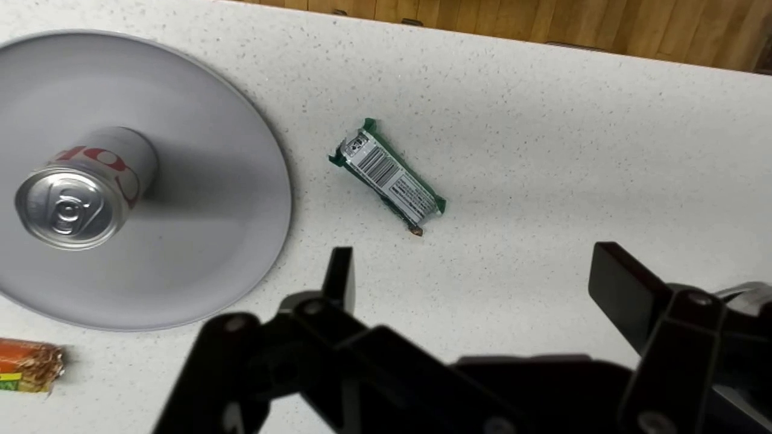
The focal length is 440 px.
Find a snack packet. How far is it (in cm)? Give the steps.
Position in the image: (27, 364)
Endpoints: (27, 392), (33, 341)
Size in the image = sqrt((33 - 27)^2 + (392 - 341)^2) = 51 px
Physical size: about 4.7 cm
Depth = focal length * physical size / size in the image = 440 * 4.7 / 51 = 40.5 cm
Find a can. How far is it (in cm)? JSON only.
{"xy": [97, 177], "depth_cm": 26.5}
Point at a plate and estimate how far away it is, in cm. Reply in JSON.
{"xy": [205, 260], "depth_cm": 41.4}
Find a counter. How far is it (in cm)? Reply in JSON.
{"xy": [603, 151], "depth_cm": 47.3}
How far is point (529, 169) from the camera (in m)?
0.461
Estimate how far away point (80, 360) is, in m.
0.432
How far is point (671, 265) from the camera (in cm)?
57.6
